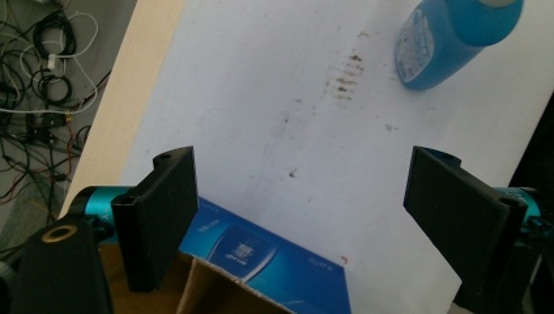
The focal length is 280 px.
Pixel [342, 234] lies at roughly 39 cm from the camera.
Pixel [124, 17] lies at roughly 120 cm from the camera.
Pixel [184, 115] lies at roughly 42 cm from the camera.
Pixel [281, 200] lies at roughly 40 cm from the camera.
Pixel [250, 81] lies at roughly 41 cm from the camera.
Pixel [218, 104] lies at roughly 41 cm from the camera.
